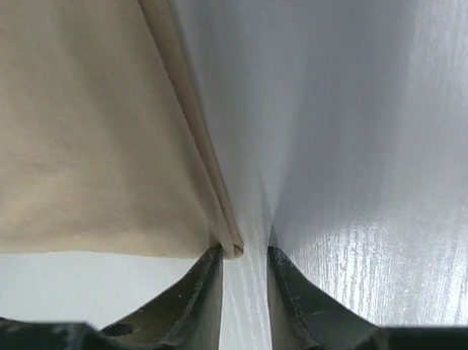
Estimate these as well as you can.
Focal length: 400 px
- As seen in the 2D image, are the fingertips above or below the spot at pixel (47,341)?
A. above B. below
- A
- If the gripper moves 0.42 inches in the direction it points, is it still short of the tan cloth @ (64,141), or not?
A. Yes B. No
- A
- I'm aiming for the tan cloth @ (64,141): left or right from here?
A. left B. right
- A
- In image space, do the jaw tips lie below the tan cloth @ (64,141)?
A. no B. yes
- B
